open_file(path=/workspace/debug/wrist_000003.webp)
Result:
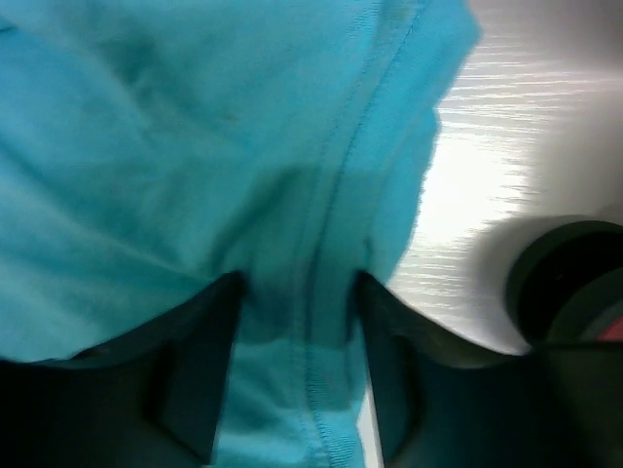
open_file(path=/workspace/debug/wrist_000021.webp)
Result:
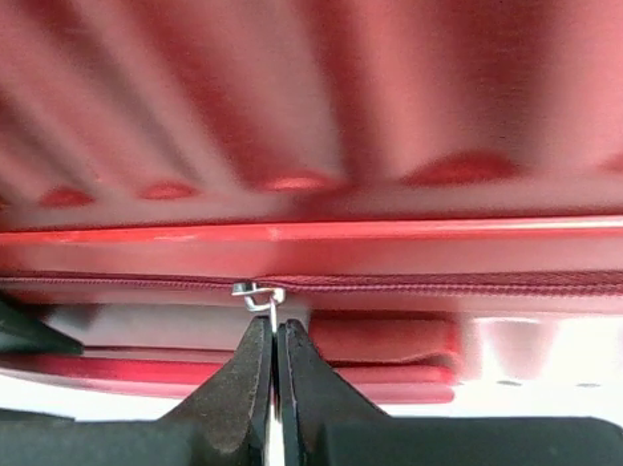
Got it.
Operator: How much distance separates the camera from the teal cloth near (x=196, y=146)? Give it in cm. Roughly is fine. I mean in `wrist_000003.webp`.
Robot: 14 cm.
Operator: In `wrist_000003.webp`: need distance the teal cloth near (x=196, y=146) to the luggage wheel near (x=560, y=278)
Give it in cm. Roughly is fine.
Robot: 13 cm.
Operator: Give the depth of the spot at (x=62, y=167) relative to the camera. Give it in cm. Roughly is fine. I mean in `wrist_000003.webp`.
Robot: 14 cm.
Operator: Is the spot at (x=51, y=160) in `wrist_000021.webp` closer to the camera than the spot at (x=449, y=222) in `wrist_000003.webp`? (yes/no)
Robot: Yes.
